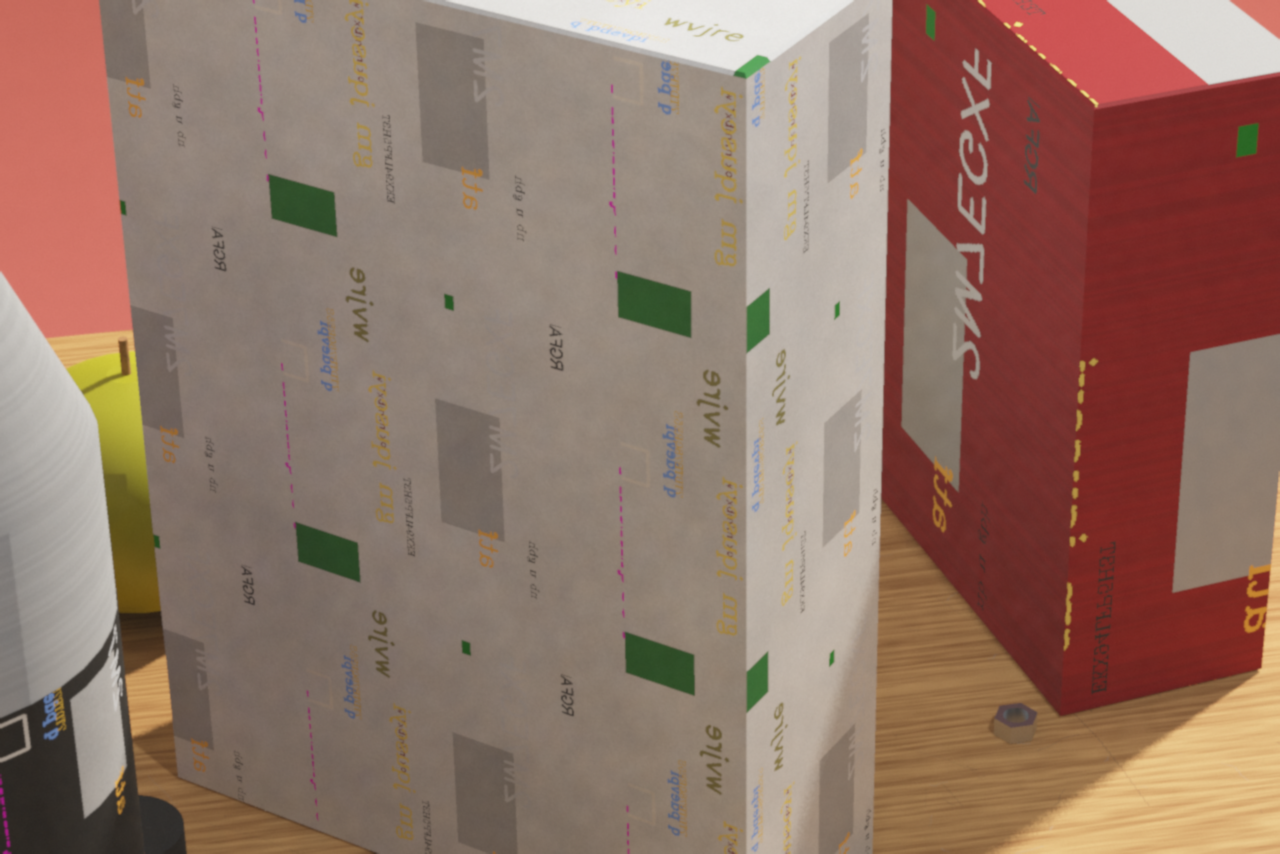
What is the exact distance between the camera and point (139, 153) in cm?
75.9

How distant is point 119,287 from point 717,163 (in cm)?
193.8

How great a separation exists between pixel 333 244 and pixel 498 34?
7.3 cm

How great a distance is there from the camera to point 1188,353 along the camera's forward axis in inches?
32.44

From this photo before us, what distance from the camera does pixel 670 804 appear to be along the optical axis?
2.500 feet

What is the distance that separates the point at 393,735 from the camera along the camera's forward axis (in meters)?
0.800

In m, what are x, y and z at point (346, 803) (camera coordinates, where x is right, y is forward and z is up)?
(-0.069, 0.820, -0.088)

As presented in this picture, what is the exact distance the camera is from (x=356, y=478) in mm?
769

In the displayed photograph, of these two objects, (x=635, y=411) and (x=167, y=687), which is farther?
(x=167, y=687)

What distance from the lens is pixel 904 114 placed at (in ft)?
2.907

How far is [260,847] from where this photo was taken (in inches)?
32.52

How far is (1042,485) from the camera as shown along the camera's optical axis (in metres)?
0.848

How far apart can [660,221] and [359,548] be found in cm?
13.0

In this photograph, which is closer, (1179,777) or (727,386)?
(727,386)

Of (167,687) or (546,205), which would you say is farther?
(167,687)

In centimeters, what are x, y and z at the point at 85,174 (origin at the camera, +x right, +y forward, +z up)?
(-43.3, 273.2, 19.7)

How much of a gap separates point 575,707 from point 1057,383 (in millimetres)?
148
